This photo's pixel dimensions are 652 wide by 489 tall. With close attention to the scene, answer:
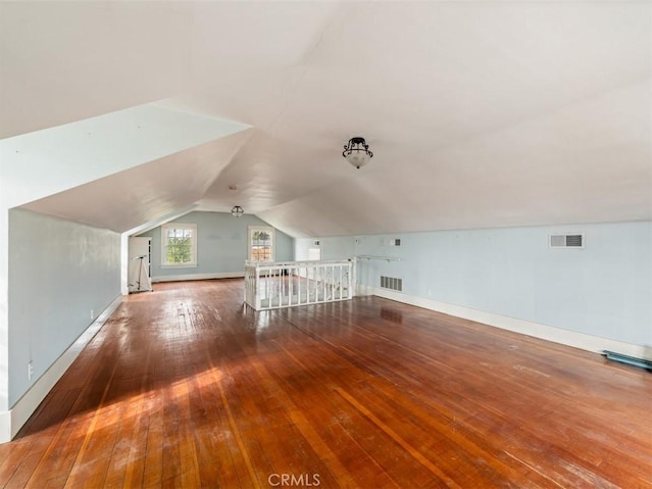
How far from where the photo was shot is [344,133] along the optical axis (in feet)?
9.08

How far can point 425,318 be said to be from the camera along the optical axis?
201 inches

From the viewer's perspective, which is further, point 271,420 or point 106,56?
point 271,420

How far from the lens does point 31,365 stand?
2.27 meters

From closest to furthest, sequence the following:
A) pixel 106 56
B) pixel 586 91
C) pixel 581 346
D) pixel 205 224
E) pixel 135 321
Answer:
pixel 106 56
pixel 586 91
pixel 581 346
pixel 135 321
pixel 205 224

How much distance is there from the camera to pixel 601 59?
160 cm

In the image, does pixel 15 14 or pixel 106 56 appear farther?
pixel 106 56

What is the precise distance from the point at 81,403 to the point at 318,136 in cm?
329

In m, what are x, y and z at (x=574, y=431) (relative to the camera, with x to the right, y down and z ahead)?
(1.86, 1.40, 2.06)

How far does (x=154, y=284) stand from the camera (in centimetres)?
873

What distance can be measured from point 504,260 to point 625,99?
2.99m

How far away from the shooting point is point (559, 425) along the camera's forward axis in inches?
83.6

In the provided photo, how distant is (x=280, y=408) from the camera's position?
7.53 feet

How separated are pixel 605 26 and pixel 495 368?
10.0ft

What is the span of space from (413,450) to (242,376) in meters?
1.77

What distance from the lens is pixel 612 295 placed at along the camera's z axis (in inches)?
135

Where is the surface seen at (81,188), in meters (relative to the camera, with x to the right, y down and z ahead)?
(-2.00, -0.46, 2.24)

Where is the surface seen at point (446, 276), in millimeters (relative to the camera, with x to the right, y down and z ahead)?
(2385, 626, 5446)

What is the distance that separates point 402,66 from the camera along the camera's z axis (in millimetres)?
1689

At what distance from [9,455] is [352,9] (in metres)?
3.31

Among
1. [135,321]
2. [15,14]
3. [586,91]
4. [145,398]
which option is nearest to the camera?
[15,14]

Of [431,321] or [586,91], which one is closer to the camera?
[586,91]

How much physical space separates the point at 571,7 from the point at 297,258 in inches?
429
